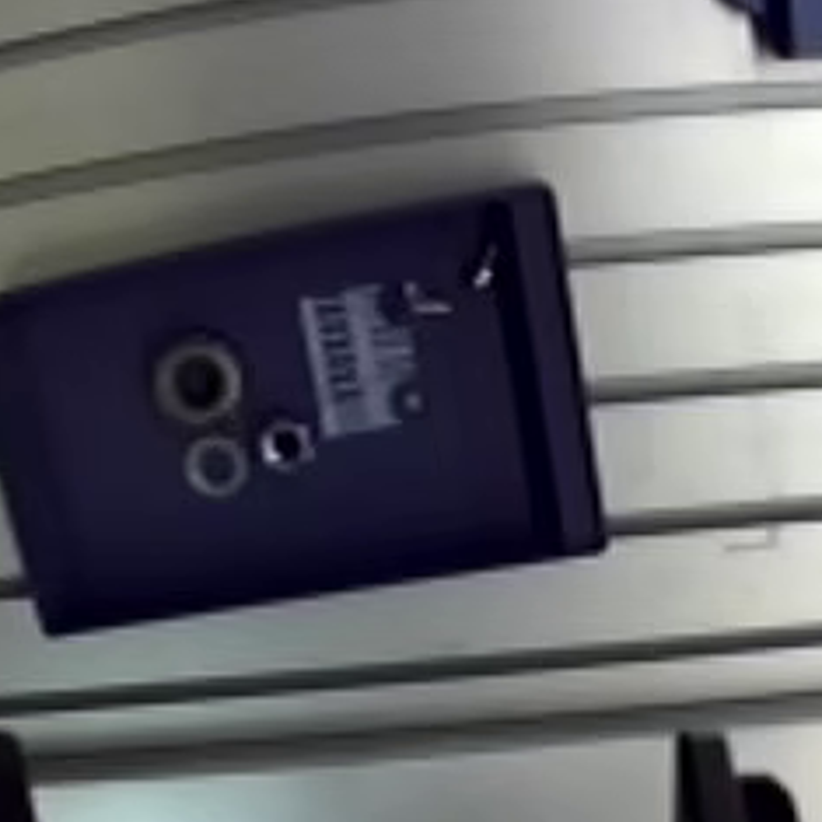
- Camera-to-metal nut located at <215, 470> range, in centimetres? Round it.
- Close to 47 centimetres.
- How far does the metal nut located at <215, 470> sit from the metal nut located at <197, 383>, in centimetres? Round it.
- My estimate is 3 centimetres.
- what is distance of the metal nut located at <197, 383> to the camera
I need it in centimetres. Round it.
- 46 centimetres, roughly.
